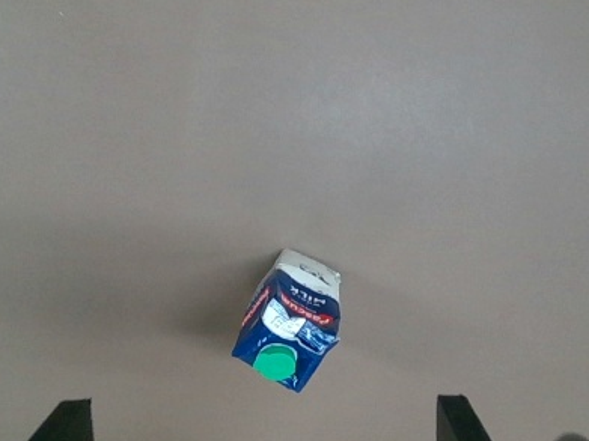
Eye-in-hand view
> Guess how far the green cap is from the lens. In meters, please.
Approximately 0.480 metres
